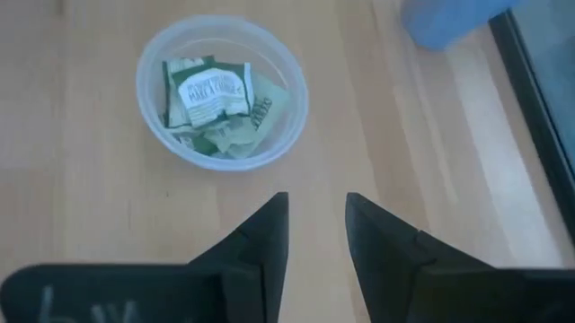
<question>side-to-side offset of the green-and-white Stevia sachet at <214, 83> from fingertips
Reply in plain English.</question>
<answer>I'd say 5.8 cm to the left.</answer>
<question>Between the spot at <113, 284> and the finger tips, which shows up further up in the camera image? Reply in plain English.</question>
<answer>The finger tips are further up in the camera image.</answer>
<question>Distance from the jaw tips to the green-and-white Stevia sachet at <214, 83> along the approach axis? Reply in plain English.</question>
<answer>9.6 cm along the approach axis.</answer>
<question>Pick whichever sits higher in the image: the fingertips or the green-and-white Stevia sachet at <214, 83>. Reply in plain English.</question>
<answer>The green-and-white Stevia sachet at <214, 83> is higher in the image.</answer>
